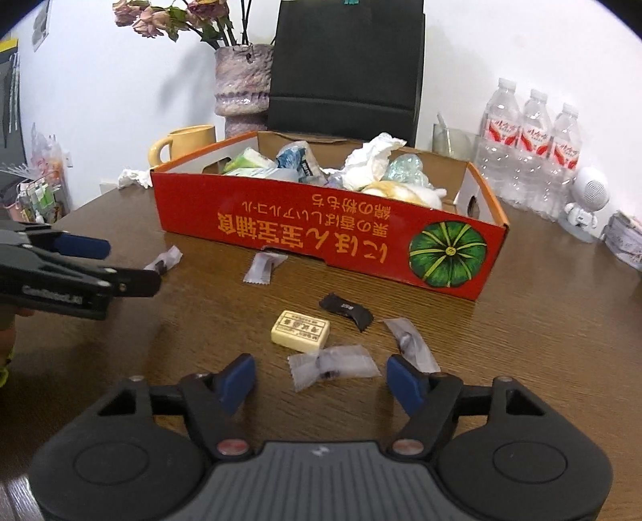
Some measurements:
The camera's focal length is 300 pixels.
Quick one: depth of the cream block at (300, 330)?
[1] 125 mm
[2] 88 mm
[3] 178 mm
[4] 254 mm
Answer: 3
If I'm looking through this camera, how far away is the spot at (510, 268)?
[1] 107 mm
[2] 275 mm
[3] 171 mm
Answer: 2
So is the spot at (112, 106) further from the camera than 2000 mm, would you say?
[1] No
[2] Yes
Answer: 1
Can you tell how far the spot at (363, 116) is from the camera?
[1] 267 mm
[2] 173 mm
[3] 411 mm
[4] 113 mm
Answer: 3
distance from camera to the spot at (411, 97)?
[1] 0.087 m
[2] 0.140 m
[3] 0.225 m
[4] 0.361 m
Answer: 4
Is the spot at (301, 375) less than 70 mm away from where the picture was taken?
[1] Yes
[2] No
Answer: 2
